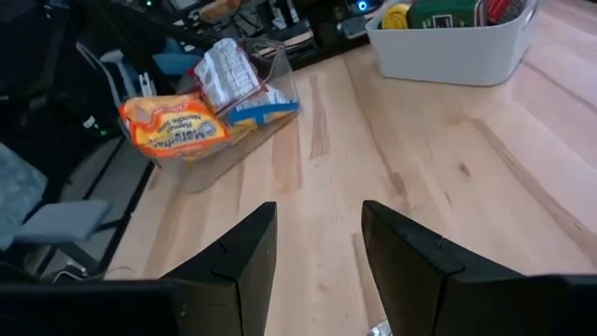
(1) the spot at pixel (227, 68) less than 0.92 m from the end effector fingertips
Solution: Yes.
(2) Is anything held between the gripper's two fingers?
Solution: No
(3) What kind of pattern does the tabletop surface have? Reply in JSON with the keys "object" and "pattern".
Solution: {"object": "tabletop", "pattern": "wood grain"}
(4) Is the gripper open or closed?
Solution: Open
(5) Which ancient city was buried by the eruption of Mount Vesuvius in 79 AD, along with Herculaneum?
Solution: Pompeii
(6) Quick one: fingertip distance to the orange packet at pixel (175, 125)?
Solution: 0.362 m.
